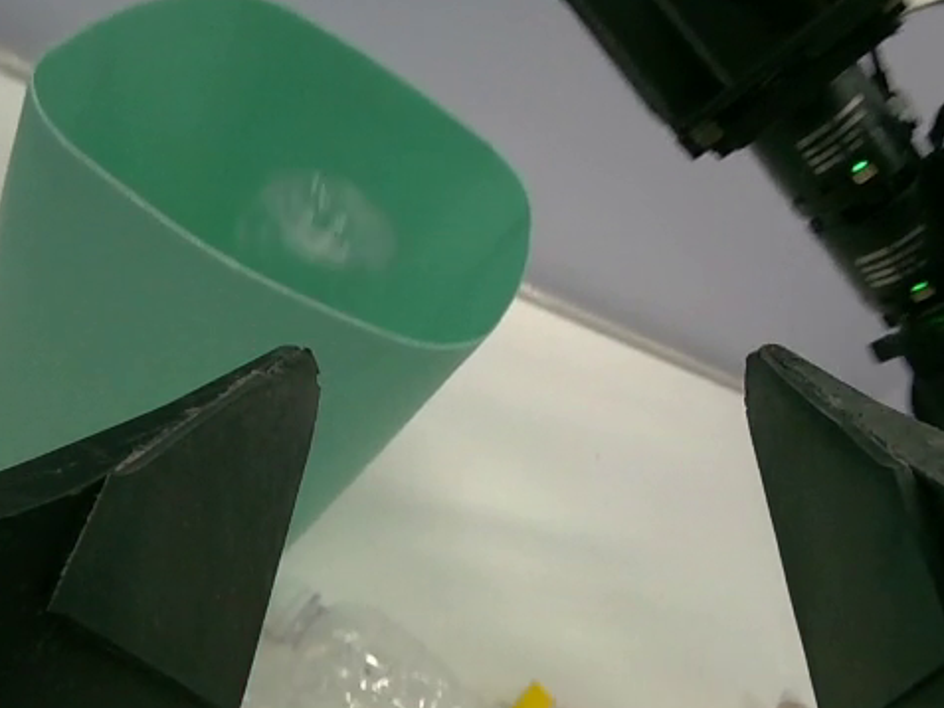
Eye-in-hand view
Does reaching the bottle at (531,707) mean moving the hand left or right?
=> Left
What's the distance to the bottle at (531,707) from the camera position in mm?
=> 476 millimeters
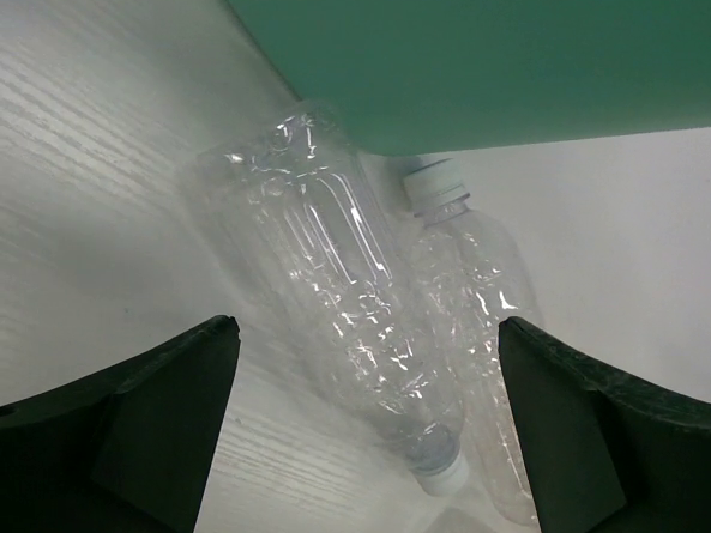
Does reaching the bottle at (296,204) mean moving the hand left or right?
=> Left
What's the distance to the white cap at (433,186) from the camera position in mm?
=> 242 millimeters
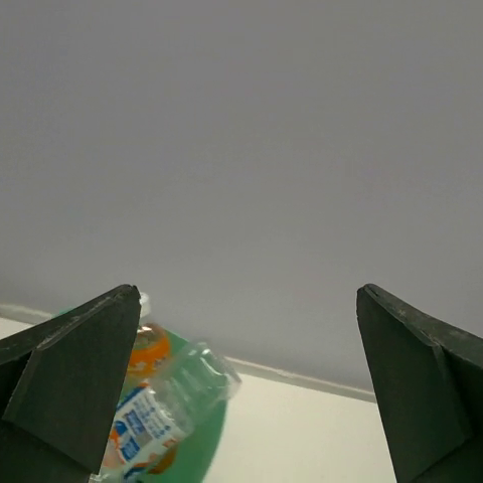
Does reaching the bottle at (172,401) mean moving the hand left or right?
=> Left
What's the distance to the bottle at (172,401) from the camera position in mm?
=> 377 millimeters
